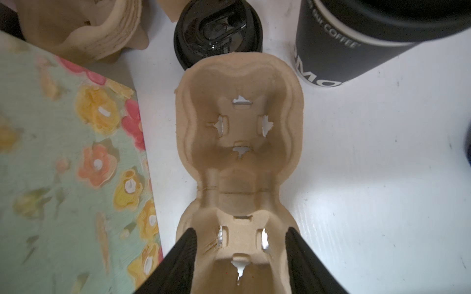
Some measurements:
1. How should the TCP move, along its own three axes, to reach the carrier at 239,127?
Right: 0.1 cm, up: 2.8 cm and forward: 9.7 cm.
